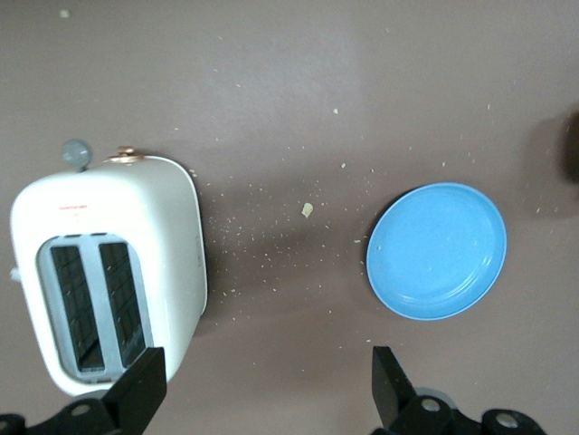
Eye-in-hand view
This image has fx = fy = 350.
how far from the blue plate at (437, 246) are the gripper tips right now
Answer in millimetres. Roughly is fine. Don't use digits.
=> Three hundred ninety-four millimetres.
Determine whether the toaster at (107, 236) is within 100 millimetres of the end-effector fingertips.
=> No.
